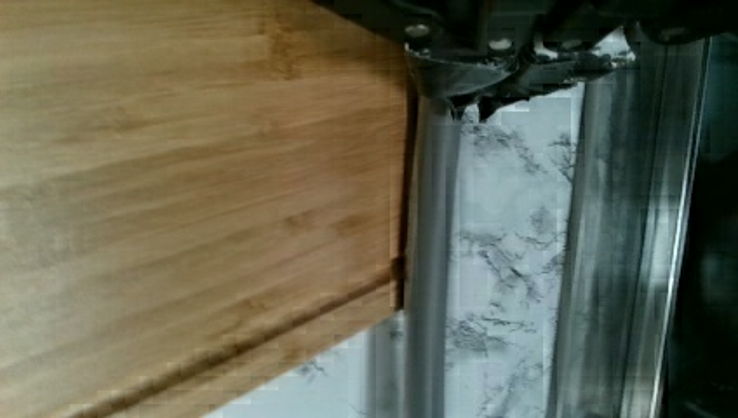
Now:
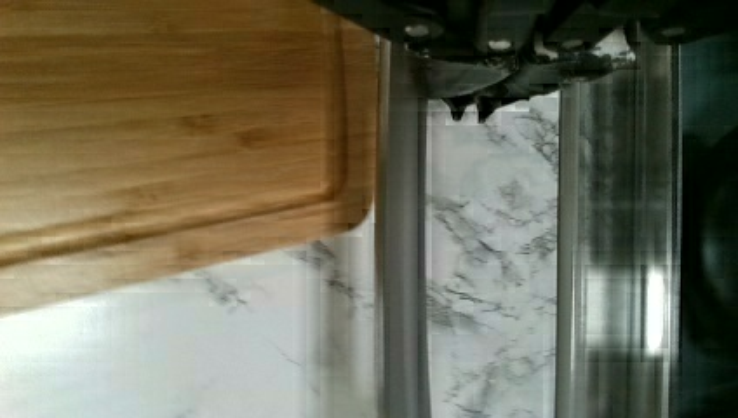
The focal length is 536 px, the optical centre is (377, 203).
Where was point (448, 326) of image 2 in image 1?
[483, 351]
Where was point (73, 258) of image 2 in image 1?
[191, 383]
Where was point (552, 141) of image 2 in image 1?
[574, 162]
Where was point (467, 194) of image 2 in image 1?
[505, 227]
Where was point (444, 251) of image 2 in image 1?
[484, 284]
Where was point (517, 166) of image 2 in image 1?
[546, 192]
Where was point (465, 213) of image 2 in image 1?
[502, 245]
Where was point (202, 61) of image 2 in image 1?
[303, 156]
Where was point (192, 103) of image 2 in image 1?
[294, 202]
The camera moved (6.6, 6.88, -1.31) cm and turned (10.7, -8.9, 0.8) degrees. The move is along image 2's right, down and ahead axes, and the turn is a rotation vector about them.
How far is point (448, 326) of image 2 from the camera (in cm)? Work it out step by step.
Match in image 1: (483, 351)
Lens distortion: small
With the camera's turn undone = (483, 351) rotated by (-10.7, 8.9, -0.8) degrees = (588, 474)
Disparity in y = 474 − 326 = 148 px
Pixels from centre = 474 − 203 = 271 px
Depth = (focal length × move down − pixels from centre × move ahead) / disparity = (536 × 6.88 − 271 × (-1.31)) / 148 = (3687.68 − (-355.01)) / 148 = 4042.69 / 148 = 27.3 cm
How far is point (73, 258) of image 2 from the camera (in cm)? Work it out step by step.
Match in image 1: (191, 383)
Lens distortion: small
With the camera's turn undone = (191, 383) rotated by (-10.7, 8.9, -0.8) degrees = (272, 495)
Disparity in y = 495 − 258 = 237 px
Pixels from centre = 495 − 203 = 292 px
Depth = (focal length × move down − pixels from centre × move ahead) / disparity = (536 × 6.88 − 292 × (-1.31)) / 237 = (3687.68 − (-382.52)) / 237 = 4070.2 / 237 = 17.2 cm
